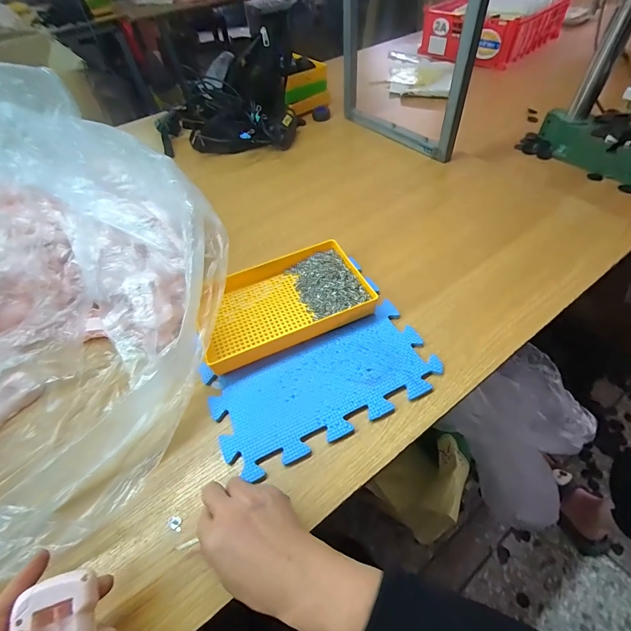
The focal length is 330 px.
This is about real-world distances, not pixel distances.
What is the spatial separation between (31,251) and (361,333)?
508 millimetres

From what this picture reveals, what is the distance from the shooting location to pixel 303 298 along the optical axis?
1.631ft

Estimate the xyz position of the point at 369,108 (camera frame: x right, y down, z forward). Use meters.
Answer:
(0.170, -0.659, 1.045)

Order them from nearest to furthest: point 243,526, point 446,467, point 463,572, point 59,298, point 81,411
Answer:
point 243,526 → point 81,411 → point 59,298 → point 446,467 → point 463,572

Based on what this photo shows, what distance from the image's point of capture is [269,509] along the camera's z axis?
284 millimetres

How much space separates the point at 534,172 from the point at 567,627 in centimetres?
112.3

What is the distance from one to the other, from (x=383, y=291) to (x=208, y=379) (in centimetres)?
28.8

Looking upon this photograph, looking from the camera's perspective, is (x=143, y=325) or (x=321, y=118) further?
(x=321, y=118)

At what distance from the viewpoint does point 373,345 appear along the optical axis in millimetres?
451

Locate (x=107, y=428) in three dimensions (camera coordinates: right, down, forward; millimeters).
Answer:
(-221, 120, 350)

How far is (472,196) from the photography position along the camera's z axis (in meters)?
0.701

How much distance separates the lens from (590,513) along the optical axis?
913 mm

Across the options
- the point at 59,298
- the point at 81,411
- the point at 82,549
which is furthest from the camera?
the point at 59,298

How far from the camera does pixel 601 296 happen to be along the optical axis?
116.2cm

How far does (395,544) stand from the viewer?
0.968 meters

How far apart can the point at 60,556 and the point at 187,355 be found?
0.218 m

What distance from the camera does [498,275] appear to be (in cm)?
53.6

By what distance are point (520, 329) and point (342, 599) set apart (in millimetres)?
390

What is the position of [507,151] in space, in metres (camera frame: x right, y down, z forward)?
(0.471, -0.401, 0.806)

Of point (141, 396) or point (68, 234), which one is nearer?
point (141, 396)

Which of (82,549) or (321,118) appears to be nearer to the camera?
(82,549)

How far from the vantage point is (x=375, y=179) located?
29.24 inches

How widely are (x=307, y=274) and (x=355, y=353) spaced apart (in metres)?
0.155
